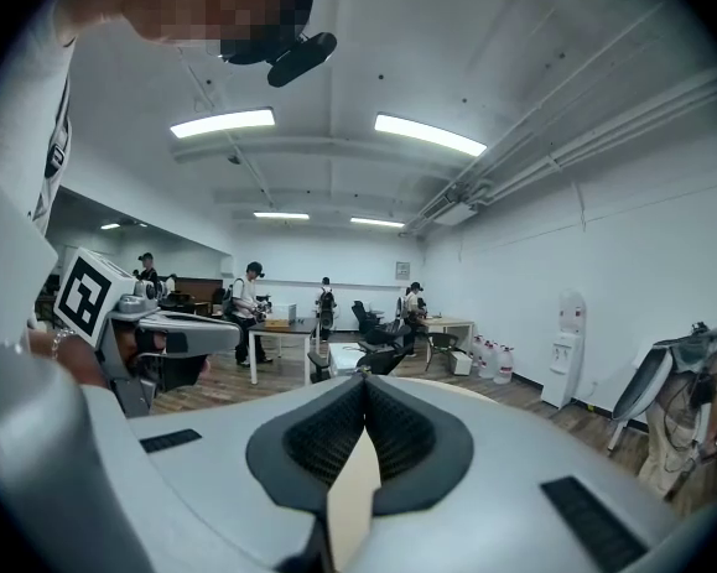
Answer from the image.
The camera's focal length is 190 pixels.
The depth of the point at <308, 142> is 106 in.
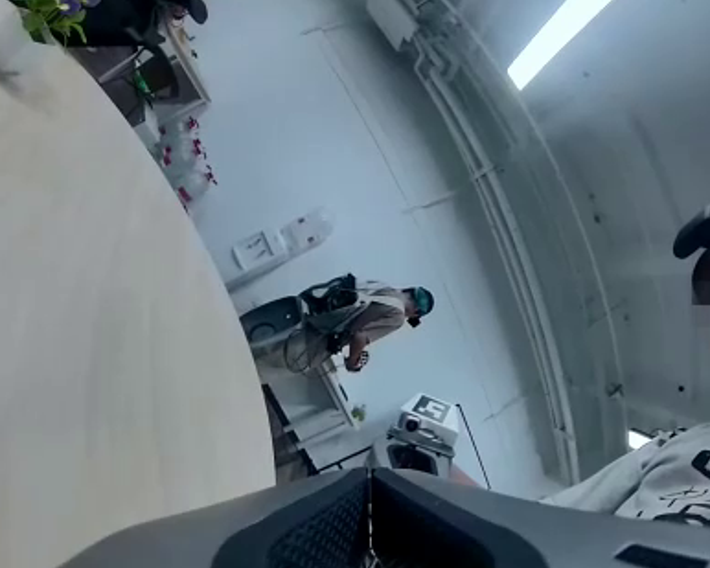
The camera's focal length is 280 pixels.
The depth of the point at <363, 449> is 109 in.
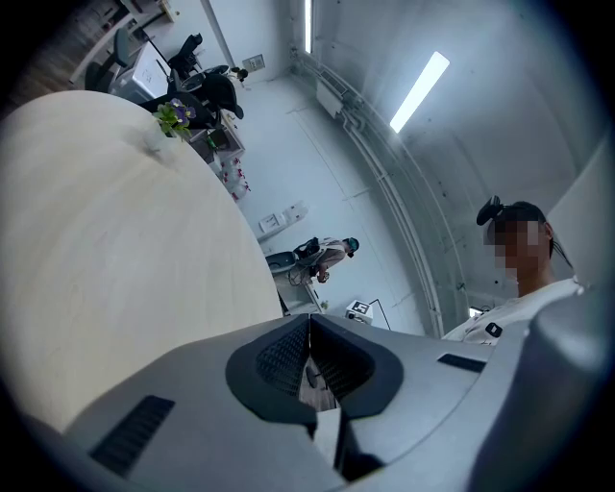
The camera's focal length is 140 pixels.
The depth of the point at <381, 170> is 95 in.
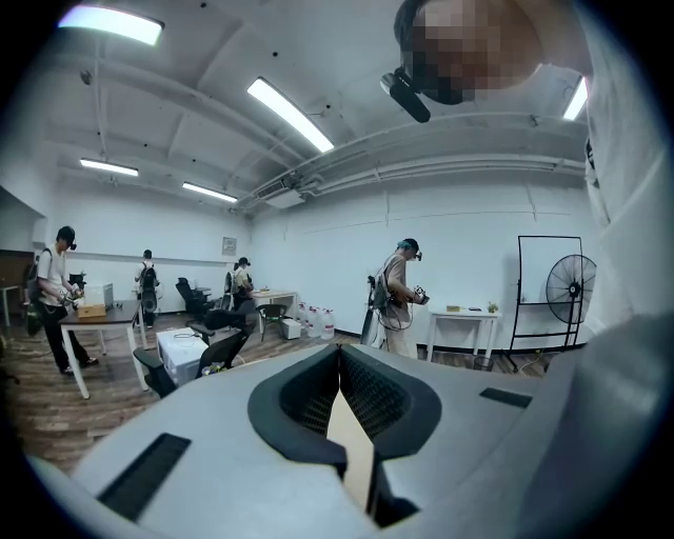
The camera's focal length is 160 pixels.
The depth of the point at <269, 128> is 85 in.
